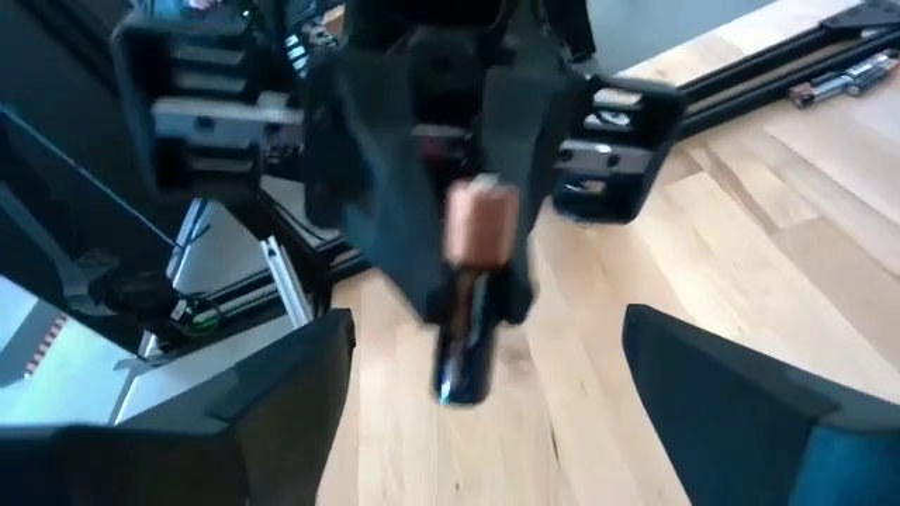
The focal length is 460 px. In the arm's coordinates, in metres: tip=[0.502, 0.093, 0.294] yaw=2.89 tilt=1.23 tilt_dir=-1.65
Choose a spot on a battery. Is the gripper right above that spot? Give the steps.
Battery: pixel (476, 281)
Spot straight below the gripper: (492, 330)
Offset right in the image: about 0.003 m
Offset up in the image: about -0.001 m
Image right, in the arm's axes = (cos(yaw), sin(yaw)) = (cos(2.89), sin(2.89)) = (-0.969, 0.249)
Image up, in the arm's axes = (-sin(yaw), cos(yaw)) = (-0.249, -0.969)
Move = offset right * image right + offset up * image up = 0.003 * (-0.969, 0.249) + (-0.001) * (-0.249, -0.969) = (-0.003, 0.002) m
Target = tip + move = (0.502, 0.093) + (-0.003, 0.002) = (0.499, 0.095) m
Length of the move = sqrt((-0.003)^2 + 0.002^2) = 0.004 m
Lined up (within 0.02 m)? 0.004 < 0.02, so yes
